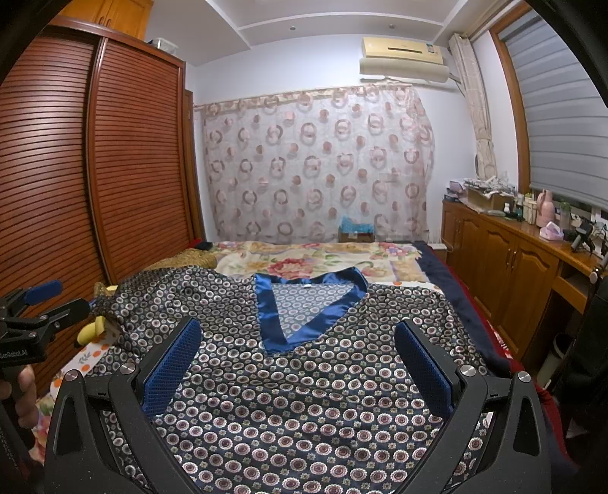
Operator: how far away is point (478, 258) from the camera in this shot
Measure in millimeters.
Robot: 1360
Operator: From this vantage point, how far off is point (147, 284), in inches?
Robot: 15.7
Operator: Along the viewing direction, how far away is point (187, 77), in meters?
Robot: 1.801
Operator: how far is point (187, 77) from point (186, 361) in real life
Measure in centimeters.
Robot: 284.4
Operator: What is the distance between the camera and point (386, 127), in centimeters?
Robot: 182.7
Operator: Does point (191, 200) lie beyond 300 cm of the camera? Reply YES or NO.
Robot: NO
